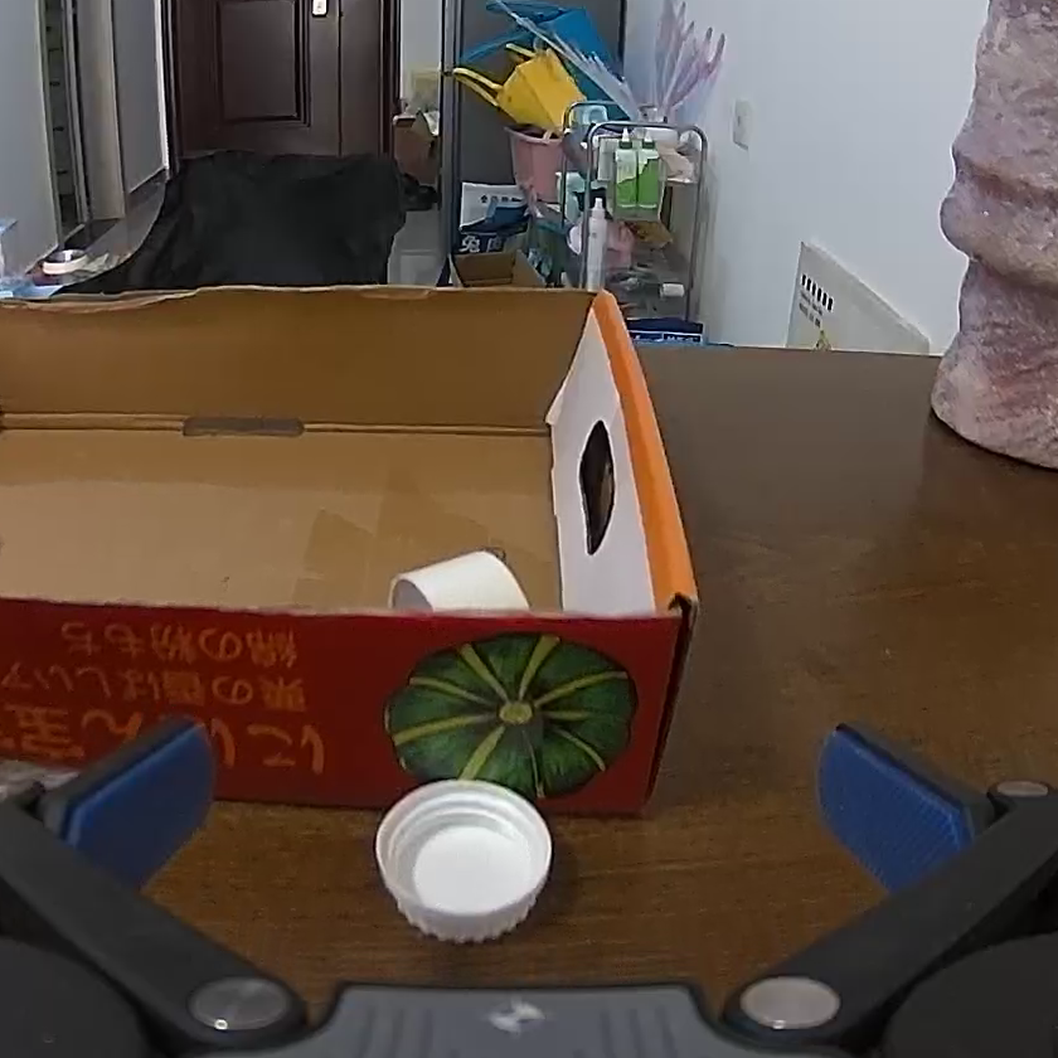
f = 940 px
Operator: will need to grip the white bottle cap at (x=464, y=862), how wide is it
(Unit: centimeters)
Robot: 4.2
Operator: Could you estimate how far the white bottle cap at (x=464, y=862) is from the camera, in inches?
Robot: 8.3
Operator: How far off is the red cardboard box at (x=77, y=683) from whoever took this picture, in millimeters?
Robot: 212
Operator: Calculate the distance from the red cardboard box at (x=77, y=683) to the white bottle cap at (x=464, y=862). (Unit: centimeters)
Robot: 10.4
